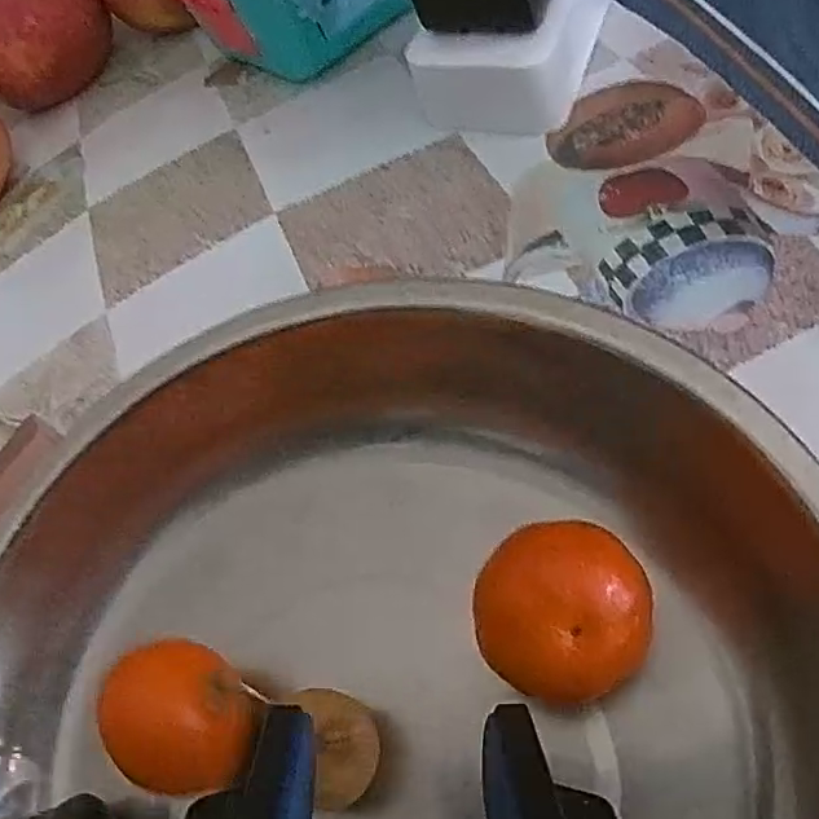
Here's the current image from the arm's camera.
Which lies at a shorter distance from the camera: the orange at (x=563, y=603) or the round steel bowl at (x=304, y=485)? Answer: Of the orange at (x=563, y=603) and the round steel bowl at (x=304, y=485), nearest the camera position is the orange.
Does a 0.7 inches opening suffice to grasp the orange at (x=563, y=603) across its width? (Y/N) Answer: N
